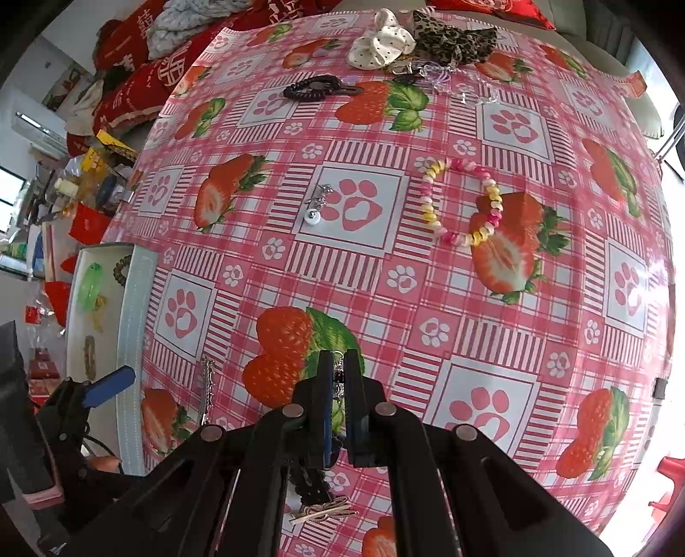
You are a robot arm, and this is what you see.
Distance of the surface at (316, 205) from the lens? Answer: about 19.3cm
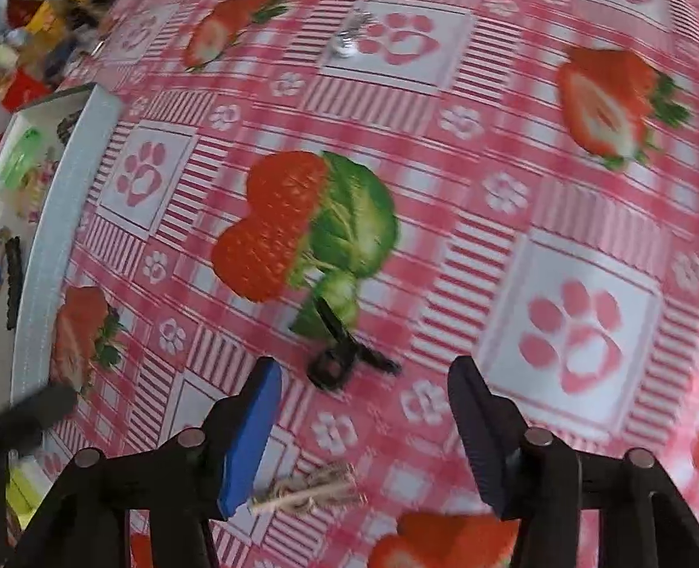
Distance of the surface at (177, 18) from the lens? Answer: about 23.5cm
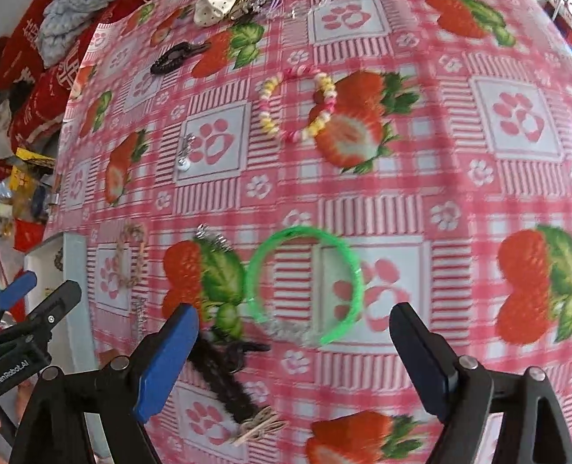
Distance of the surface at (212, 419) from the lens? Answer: about 18.5cm
